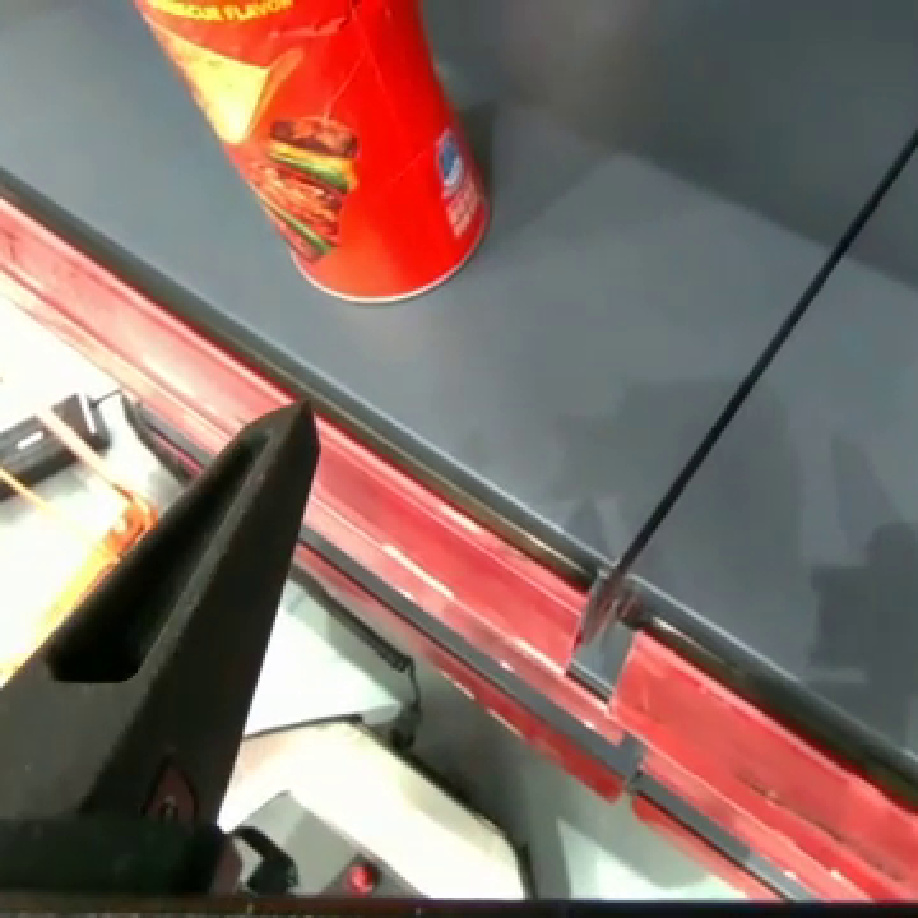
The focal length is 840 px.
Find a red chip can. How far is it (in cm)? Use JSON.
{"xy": [312, 77], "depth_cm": 18.6}
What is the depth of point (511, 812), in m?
0.892
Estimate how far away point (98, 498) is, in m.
1.180
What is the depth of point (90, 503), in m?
1.178
